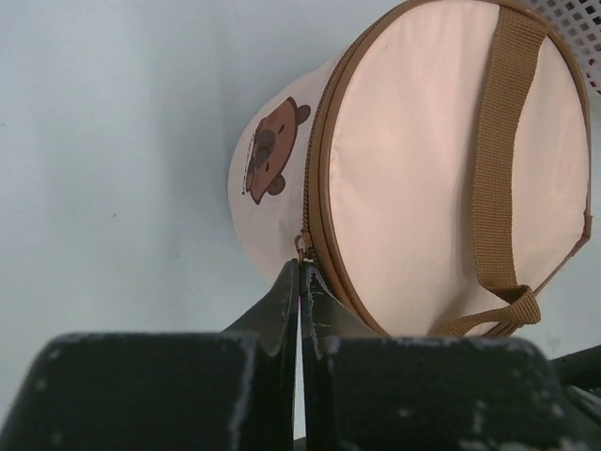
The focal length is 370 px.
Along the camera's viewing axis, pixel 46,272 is 0.27 meters out.
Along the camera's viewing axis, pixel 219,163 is 0.30 meters out.
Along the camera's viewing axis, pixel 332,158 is 0.14 meters out.
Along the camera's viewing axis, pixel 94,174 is 0.28 meters out.
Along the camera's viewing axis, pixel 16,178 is 0.27 meters out.
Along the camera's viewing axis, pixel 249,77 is 0.30 meters out.
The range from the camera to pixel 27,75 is 0.27 meters.
